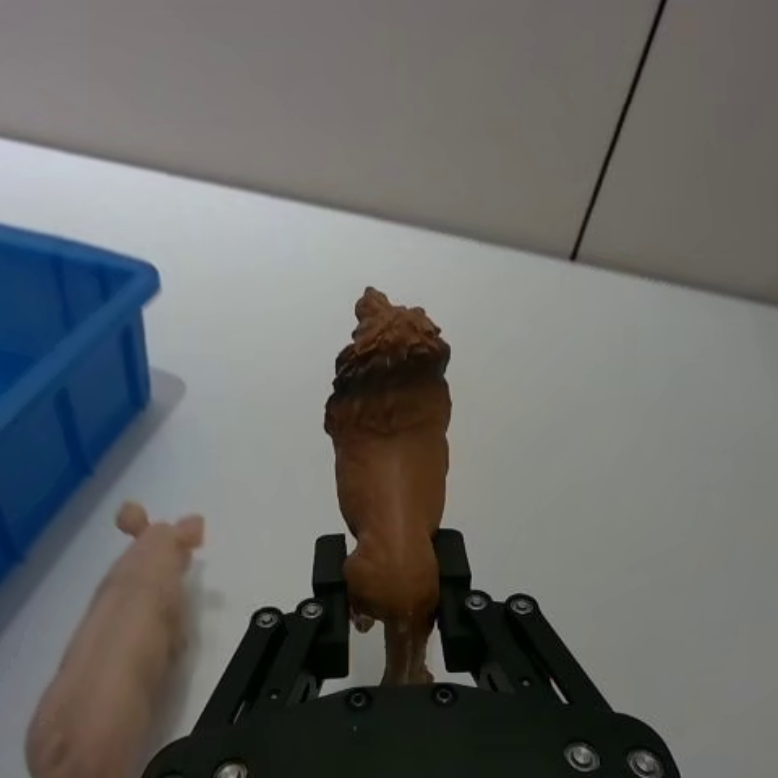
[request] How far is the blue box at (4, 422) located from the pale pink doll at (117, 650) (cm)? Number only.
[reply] 8.7
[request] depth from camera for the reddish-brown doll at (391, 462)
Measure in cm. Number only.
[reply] 16.3
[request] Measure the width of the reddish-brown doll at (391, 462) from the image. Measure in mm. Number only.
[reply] 28
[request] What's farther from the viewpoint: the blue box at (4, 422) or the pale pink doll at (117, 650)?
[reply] blue box
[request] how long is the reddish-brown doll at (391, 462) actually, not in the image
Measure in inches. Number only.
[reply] 3.2
